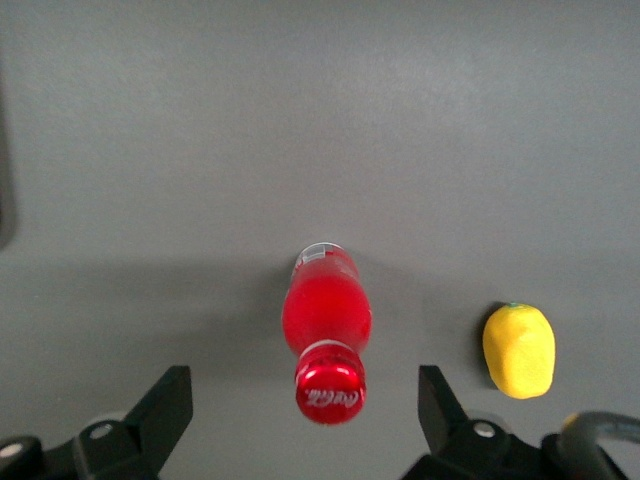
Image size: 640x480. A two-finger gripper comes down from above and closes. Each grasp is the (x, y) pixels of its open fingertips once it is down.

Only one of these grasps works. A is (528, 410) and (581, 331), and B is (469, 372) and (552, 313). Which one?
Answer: B

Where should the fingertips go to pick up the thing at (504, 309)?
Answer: [[481, 381], [541, 304]]

